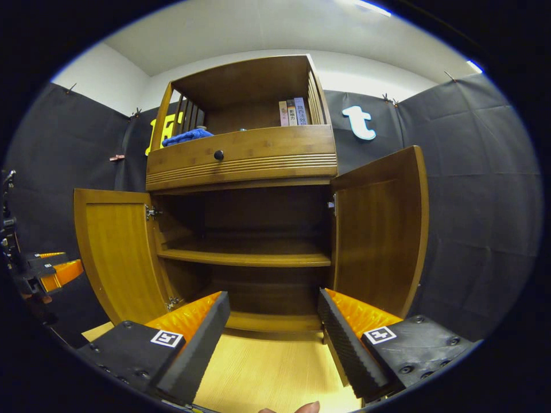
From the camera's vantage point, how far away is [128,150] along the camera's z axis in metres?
0.957

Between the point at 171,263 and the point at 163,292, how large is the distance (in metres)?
0.131

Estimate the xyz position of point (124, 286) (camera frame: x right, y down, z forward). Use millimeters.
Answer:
(-411, 246, 329)

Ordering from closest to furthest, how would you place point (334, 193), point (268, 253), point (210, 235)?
point (334, 193) < point (268, 253) < point (210, 235)

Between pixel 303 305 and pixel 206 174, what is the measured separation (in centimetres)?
63.7

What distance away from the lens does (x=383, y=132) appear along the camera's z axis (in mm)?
962

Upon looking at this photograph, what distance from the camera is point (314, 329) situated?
0.455 metres

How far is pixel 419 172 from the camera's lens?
12.8 centimetres

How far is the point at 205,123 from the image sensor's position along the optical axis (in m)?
0.813

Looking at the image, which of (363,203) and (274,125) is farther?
(274,125)

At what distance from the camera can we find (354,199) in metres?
0.292

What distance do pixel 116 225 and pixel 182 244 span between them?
0.321 m

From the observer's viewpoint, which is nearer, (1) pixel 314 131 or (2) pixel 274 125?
(1) pixel 314 131

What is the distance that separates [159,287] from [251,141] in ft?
1.916

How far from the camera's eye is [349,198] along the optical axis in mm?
312

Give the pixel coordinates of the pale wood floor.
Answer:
(270,373)

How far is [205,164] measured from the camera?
0.437 m

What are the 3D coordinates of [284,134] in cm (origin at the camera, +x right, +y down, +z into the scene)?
(2.4, -19.7, 41.2)
